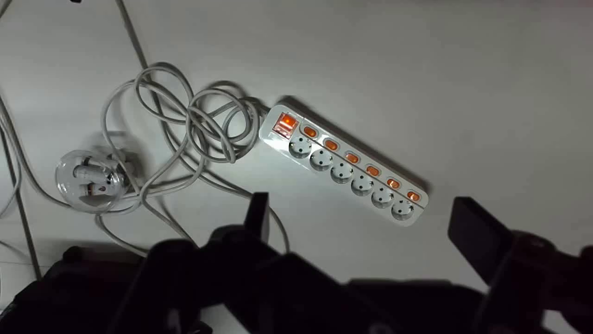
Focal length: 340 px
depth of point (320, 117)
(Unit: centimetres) Roughly 59.2 centimetres from the viewpoint.
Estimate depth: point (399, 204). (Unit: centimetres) That's 60.2 centimetres.
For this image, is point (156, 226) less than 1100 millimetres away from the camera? Yes
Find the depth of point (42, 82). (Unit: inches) Estimated at 23.9 inches.
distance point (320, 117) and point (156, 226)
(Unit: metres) I get 0.395 metres.
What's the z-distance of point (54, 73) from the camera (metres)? That's 0.600 metres.
